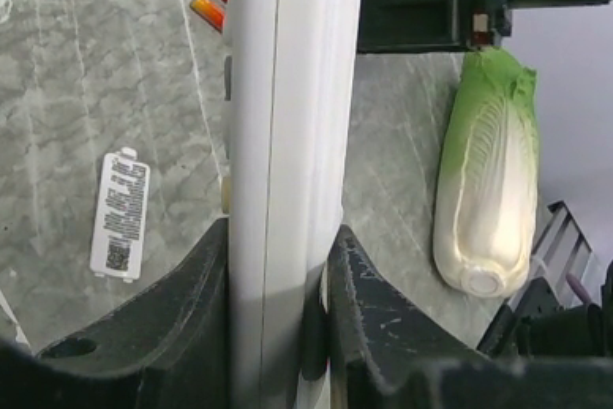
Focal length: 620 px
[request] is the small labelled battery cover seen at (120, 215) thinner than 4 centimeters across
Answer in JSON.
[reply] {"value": true}
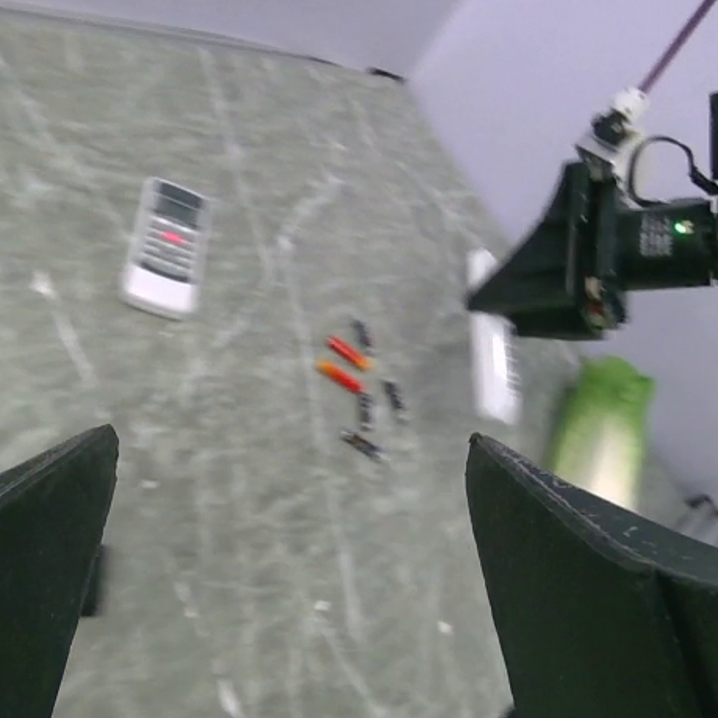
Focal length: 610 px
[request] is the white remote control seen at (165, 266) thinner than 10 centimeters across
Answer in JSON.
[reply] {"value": true}
